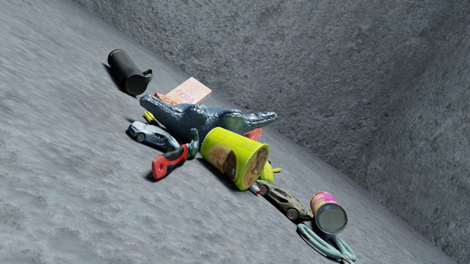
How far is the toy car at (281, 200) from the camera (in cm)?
78.5
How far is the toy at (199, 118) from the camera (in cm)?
80.8
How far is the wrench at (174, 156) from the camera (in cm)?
61.8
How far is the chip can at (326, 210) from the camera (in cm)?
82.7
